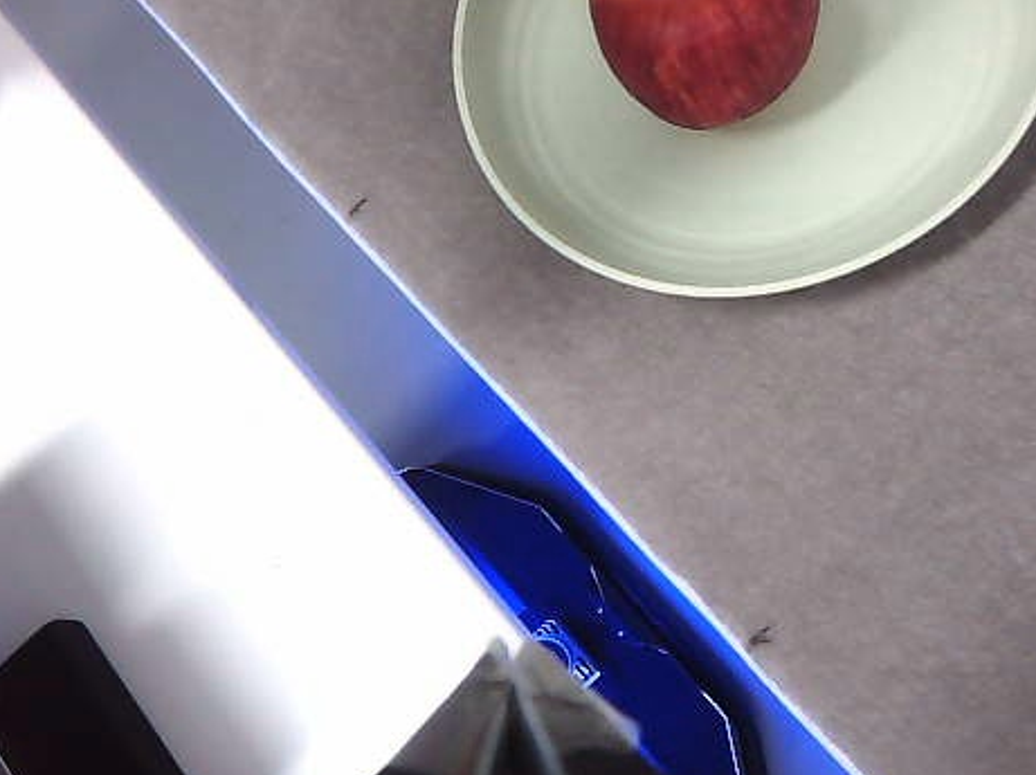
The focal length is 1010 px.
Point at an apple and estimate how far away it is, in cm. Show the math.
Position in the image: (704, 21)
Edge pixels: (596, 35), (812, 35)
Span in pixels = 812 − 596 = 216 px
True span ≈ 6.6 cm
Distance = focal length × true span ÷ span in pixels = 1010 × 6.6 ÷ 216 = 30.9 cm
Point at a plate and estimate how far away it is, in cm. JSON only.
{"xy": [924, 81], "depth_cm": 34.2}
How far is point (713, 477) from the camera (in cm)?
34.2
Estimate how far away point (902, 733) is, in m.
0.314
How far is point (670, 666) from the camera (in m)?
0.985
